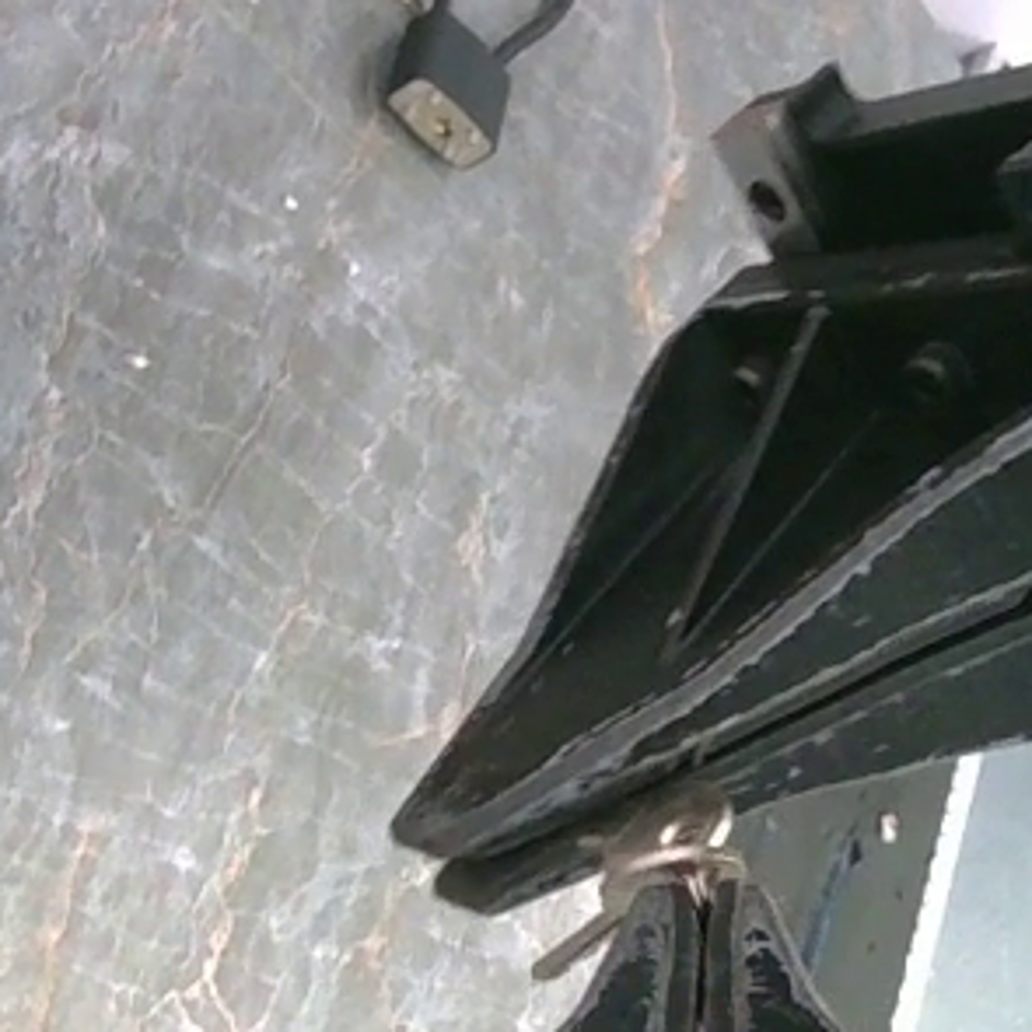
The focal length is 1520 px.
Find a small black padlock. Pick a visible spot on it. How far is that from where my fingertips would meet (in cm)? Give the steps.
Where the fingertips would meet: pixel (700, 908), depth ≈ 14.9 cm
Small black padlock: pixel (442, 75), depth ≈ 43.3 cm
Forward = object depth − fingertip depth = 43.3 − 14.9 = 28.4 cm
Right of the fingertips ≈ -7.8 cm
Down from the fingertips ≈ -20.3 cm
Distance = √(forward² + right² + down²) = √(28.4² + (-7.8)² + (-20.3)²) = 35.8 cm
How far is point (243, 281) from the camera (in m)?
0.389
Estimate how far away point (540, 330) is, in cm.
47.4
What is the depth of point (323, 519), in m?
0.398
